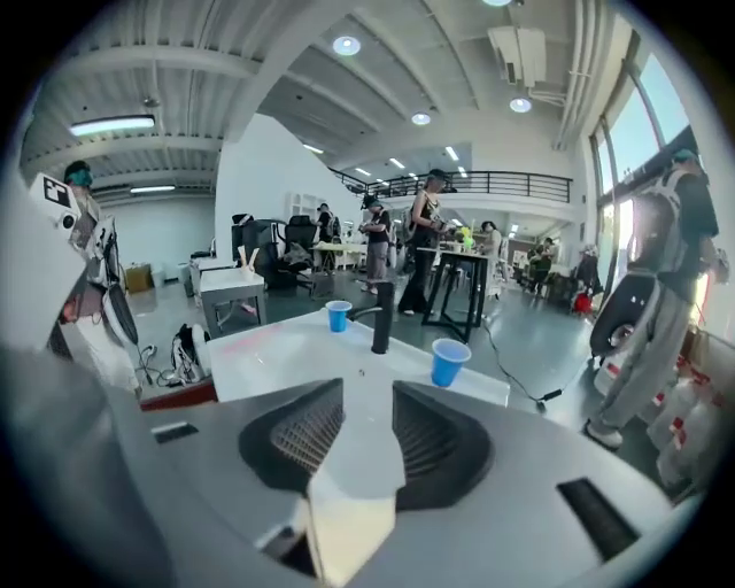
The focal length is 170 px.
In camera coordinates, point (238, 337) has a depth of 15.8 inches.
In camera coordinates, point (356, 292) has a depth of 106.9 inches.
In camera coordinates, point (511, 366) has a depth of 41.9 inches.
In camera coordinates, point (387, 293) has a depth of 14.9 inches.
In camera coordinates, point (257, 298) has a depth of 40.7 inches.
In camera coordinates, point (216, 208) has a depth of 75.9 inches.
